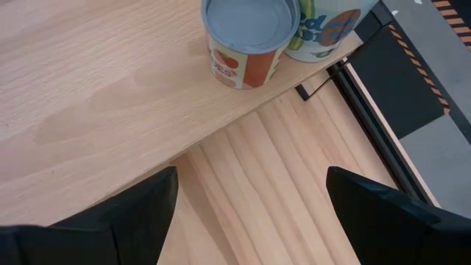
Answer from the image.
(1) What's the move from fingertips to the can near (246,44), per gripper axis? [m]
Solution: left: 0.001 meters, then up: 0.056 meters, then forward: 0.074 meters
